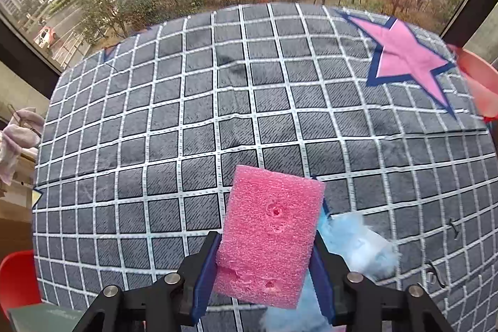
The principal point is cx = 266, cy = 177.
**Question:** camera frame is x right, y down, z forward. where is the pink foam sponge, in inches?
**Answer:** (0.1, 1.1, 4.1)

